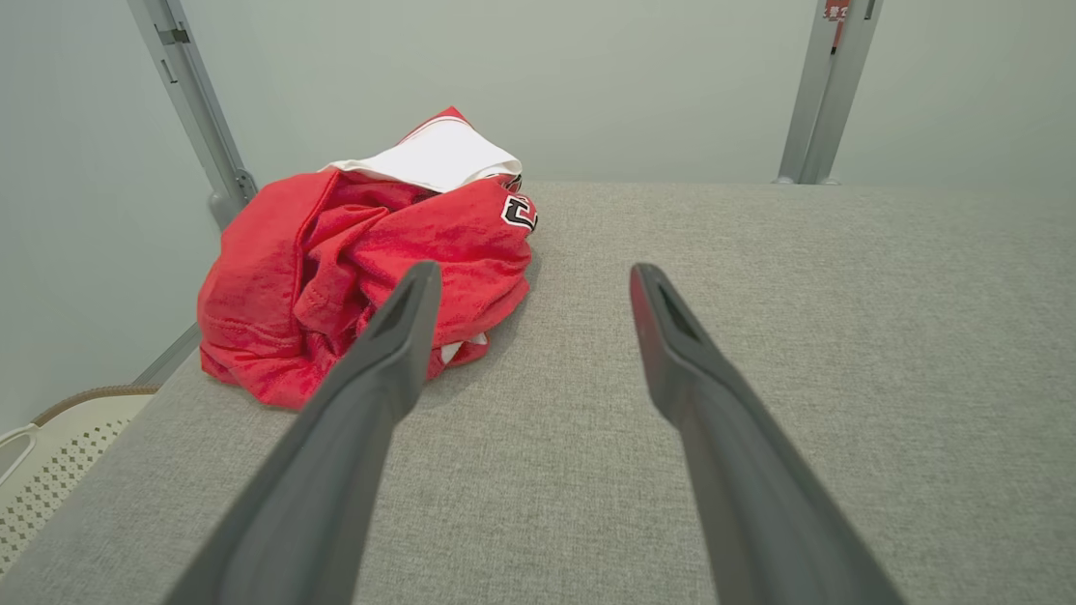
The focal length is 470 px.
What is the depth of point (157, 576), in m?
0.199
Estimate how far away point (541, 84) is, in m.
0.708
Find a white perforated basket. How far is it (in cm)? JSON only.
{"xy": [3, 489], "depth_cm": 48.9}
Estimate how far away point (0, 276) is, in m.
0.497
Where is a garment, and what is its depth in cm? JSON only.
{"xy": [361, 269], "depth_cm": 25.3}
